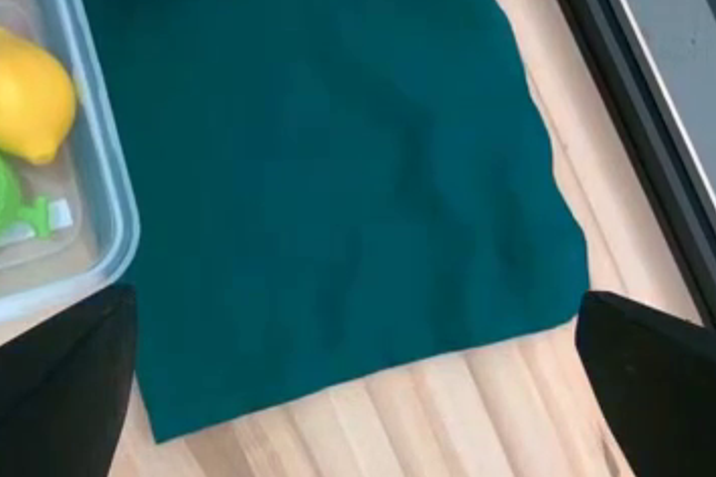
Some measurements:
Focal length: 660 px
Would panning the wrist camera slightly right bring the smooth yellow lemon nearer the image centre?
No.
If the robot kept only the right half of the image, would the smooth yellow lemon still be visible?
No.
